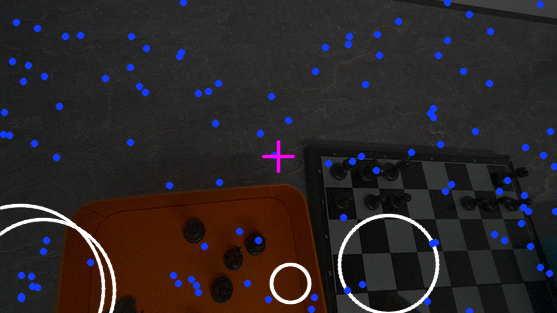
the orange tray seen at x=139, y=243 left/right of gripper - Left.
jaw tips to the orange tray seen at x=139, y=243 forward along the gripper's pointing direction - 12.3 centimeters.
